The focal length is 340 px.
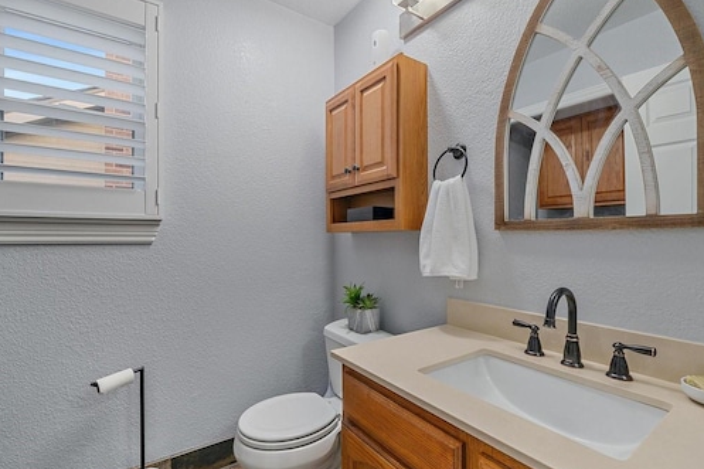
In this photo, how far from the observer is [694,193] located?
2.60 feet

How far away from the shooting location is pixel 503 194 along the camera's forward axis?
1.18 m

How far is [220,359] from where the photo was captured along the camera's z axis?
172 cm

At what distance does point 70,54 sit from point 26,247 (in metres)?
0.79

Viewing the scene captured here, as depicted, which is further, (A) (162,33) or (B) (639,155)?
(A) (162,33)

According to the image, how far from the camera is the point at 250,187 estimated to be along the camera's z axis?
5.99ft

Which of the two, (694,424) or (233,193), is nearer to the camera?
(694,424)

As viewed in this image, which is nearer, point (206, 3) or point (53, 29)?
point (53, 29)

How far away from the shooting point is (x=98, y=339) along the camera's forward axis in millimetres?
1457

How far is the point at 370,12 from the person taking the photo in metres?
1.81

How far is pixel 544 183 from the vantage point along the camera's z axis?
109 cm

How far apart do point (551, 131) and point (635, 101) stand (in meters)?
0.22

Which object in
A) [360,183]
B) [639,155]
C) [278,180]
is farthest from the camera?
[278,180]

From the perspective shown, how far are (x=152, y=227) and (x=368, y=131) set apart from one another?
1.07 m

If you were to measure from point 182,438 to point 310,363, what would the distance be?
0.72 meters

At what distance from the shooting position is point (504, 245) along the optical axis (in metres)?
1.19

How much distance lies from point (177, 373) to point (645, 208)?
6.22 ft

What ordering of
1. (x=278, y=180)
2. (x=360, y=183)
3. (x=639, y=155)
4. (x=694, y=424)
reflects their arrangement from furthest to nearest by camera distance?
(x=278, y=180)
(x=360, y=183)
(x=639, y=155)
(x=694, y=424)

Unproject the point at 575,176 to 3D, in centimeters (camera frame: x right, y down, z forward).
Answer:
(67, -17, 101)

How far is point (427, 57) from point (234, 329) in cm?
160

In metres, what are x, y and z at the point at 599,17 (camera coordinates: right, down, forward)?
(0.70, -0.61, 0.95)

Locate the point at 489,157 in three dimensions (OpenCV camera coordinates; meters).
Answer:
(0.50, -0.28, 1.23)

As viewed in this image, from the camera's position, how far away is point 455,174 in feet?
4.47
